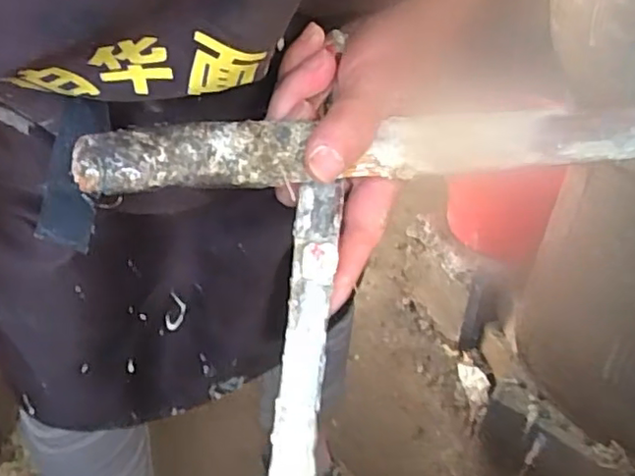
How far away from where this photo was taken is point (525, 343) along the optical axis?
2.892 ft

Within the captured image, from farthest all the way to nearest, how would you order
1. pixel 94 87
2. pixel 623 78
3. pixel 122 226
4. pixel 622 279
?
pixel 622 279 → pixel 623 78 → pixel 122 226 → pixel 94 87

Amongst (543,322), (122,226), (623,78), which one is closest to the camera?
(122,226)

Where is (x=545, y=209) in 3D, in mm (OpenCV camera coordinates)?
(343, -46, 912)

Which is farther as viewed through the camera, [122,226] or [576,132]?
[122,226]

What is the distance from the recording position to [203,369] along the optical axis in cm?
58.6

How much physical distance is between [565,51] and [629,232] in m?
0.208

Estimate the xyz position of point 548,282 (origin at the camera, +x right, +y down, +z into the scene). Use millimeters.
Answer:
(303, 55, 804)

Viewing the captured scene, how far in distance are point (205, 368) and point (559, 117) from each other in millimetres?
413

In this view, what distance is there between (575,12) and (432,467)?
0.710 meters

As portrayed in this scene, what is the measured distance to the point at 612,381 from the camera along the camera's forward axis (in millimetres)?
735

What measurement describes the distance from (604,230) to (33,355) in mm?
588

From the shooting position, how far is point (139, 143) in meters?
0.258

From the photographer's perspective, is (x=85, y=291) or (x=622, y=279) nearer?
(x=85, y=291)

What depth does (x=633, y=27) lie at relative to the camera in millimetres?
536

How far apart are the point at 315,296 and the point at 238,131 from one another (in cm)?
7.8

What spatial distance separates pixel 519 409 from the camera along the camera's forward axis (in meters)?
0.846

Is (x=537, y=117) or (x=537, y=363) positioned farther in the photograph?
(x=537, y=363)

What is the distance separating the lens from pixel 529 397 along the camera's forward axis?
0.852m

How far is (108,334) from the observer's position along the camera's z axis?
52.9cm

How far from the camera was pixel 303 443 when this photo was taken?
0.821ft

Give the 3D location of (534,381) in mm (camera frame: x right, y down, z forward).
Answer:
(299, 193, 852)

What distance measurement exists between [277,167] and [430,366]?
0.933m
